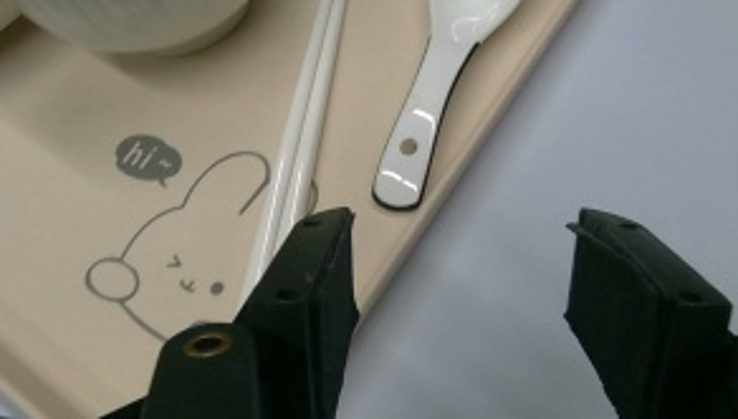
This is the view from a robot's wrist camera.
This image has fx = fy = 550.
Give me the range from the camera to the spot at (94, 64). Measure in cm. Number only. 25.3
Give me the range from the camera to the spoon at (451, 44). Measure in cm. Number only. 20.1
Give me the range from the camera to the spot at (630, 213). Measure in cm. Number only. 16.7
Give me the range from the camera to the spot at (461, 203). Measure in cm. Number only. 18.2
